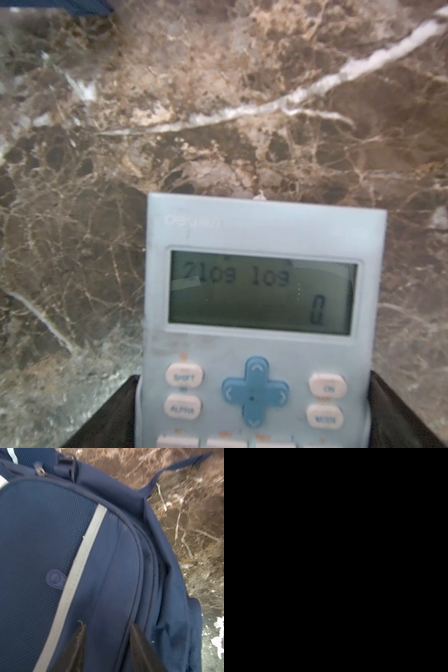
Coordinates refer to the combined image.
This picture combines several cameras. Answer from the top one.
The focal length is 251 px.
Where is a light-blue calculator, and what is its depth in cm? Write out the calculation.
Location: (260, 228)
Edge pixels: (143, 320), (374, 333)
Span in the image = sqrt((374 - 143)**2 + (333 - 320)**2) = 231 px
Physical span ~ 7.1 cm
Depth = focal length * physical span / span in the image = 251 * 7.1 / 231 = 7.7 cm
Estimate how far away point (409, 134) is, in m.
0.092
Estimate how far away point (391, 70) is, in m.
0.091
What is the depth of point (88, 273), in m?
0.099
